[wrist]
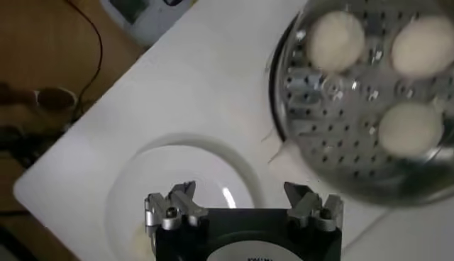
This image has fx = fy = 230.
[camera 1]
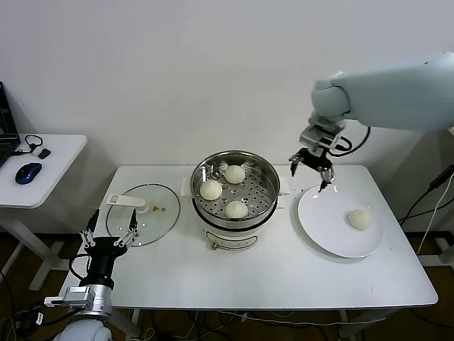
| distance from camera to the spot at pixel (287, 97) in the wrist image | 0.336 m |
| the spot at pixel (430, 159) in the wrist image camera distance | 0.335 m |
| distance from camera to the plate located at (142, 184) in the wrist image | 0.489 m |
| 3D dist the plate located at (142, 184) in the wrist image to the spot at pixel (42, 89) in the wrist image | 1.066 m |
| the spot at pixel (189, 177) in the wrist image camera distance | 0.491 m |
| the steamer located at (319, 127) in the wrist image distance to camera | 0.345 m |
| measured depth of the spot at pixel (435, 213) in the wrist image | 0.507 m |
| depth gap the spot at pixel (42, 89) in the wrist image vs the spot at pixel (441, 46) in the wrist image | 0.874 m |
